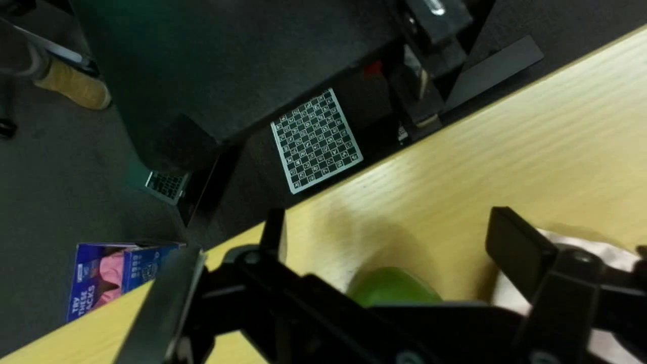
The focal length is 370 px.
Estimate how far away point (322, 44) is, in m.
0.191
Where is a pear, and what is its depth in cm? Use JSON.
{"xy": [397, 288], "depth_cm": 23.1}
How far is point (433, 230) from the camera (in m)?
0.254
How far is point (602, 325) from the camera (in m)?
0.114
